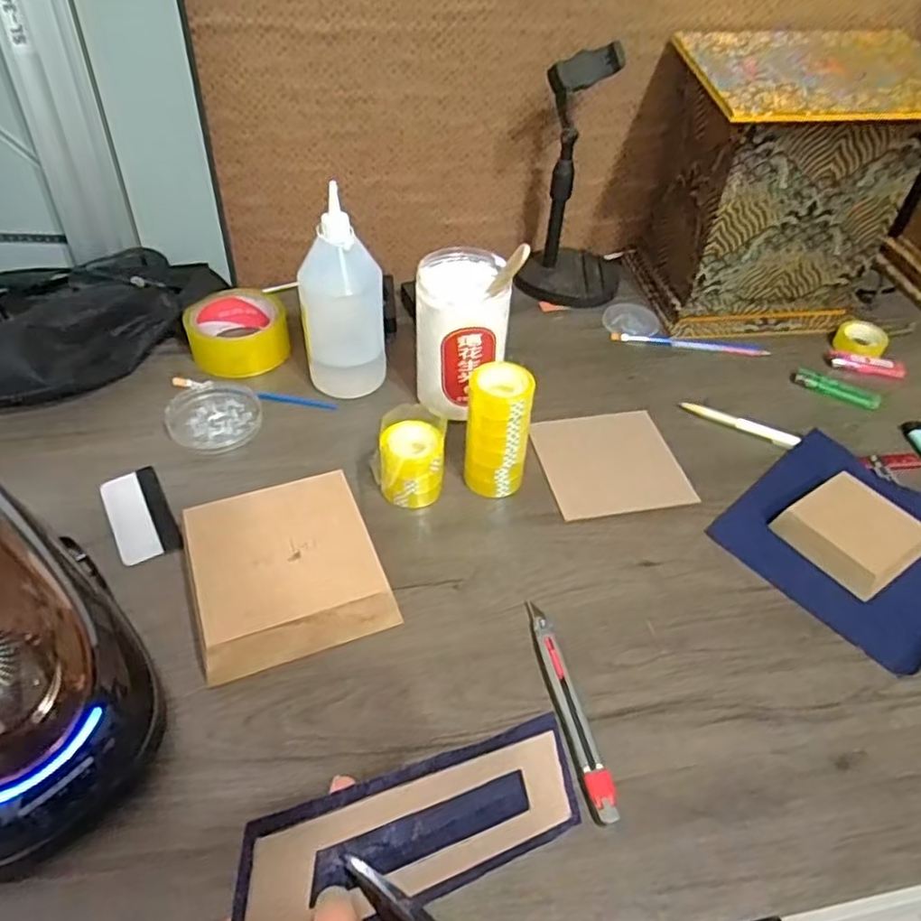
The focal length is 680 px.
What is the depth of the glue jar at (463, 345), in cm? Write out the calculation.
Edge pixels: (462, 247), (462, 422)
Actual size parallel to the image plane ≈ 16.3 cm
Apparent size = 422 - 247 = 175 px
Depth = focal length · actual size / apparent size = 680 · 16.3 / 175 = 63.3 cm
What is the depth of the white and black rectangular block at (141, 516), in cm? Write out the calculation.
Edge pixels: (124, 474), (154, 558)
Actual size parallel to the image plane ≈ 7.3 cm
Apparent size = √((154 - 124)² + (558 - 474)²) = 89 px
Depth = focal length · actual size / apparent size = 680 · 7.3 / 89 = 55.8 cm
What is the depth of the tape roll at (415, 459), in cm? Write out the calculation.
Edge pixels: (411, 420), (411, 509)
Actual size parallel to the image plane ≈ 7.6 cm
Apparent size = 509 - 420 = 89 px
Depth = focal length · actual size / apparent size = 680 · 7.6 / 89 = 58.1 cm
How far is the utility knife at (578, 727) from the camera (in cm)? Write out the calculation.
Edge pixels: (535, 605), (611, 824)
Actual size parallel to the image plane ≈ 15.4 cm
Apparent size = √((611 - 535)² + (824 - 605)²) = 232 px
Depth = focal length · actual size / apparent size = 680 · 15.4 / 232 = 45.1 cm
